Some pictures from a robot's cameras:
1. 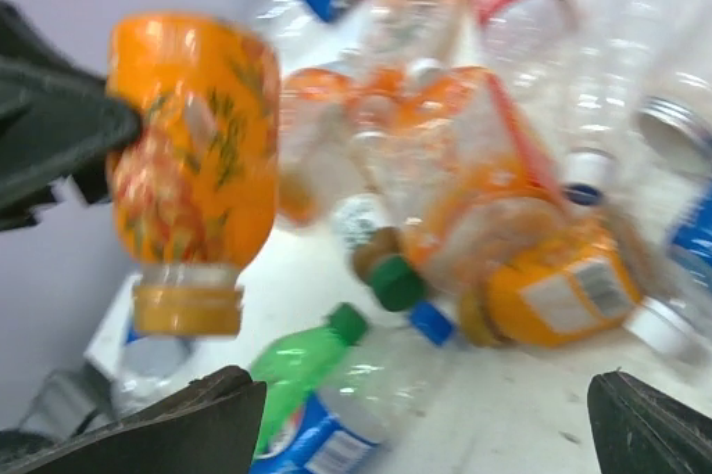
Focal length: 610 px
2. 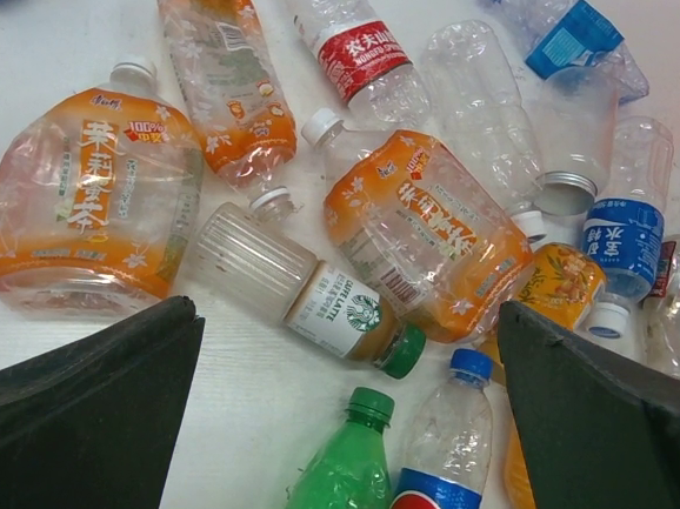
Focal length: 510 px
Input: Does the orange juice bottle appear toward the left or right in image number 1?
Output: Right.
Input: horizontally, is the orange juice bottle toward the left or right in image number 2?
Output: Left.
